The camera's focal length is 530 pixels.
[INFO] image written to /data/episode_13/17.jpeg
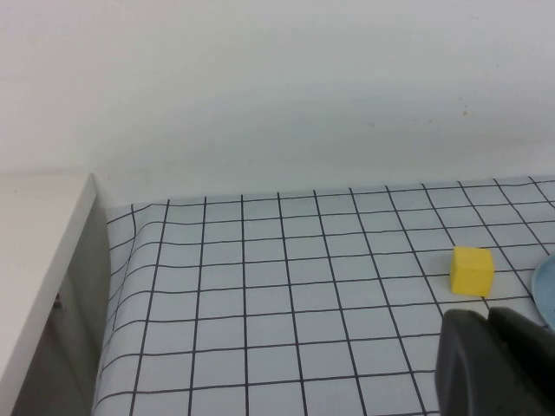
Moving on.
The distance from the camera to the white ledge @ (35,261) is fifty-five centimetres.
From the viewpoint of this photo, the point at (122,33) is fifty-nine centimetres away.
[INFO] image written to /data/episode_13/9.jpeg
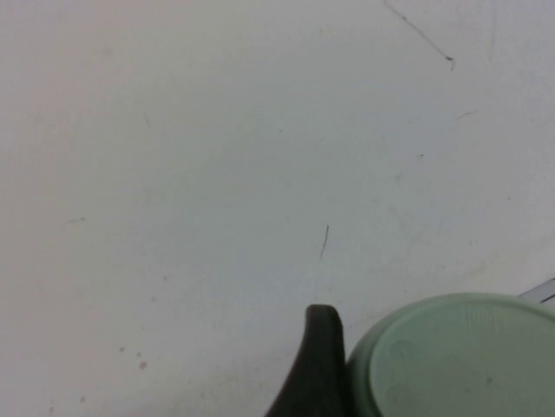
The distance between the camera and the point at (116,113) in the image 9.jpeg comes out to twenty-eight centimetres.
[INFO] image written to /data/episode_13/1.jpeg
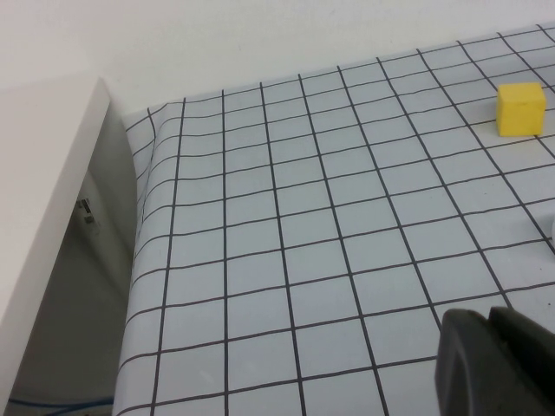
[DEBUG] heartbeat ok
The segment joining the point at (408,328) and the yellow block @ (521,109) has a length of twenty-five centimetres.
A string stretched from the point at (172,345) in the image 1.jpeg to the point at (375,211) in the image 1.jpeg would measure twenty centimetres.
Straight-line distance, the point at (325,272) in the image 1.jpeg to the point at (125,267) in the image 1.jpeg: forty-six centimetres.
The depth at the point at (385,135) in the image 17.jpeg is sixty-nine centimetres.
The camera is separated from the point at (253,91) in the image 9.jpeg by thirty-one centimetres.
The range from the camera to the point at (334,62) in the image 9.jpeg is thirty-two centimetres.
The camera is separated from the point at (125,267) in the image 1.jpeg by seventy-nine centimetres.
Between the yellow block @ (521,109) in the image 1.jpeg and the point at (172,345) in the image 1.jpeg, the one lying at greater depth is the yellow block @ (521,109) in the image 1.jpeg.
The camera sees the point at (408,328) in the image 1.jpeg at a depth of thirty-six centimetres.
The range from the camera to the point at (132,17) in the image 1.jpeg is sixty-two centimetres.
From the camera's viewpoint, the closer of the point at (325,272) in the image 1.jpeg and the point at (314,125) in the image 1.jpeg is the point at (325,272) in the image 1.jpeg.
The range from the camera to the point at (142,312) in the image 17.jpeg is fifty-six centimetres.
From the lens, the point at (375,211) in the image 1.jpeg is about forty-six centimetres away.
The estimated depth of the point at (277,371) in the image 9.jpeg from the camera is forty-three centimetres.
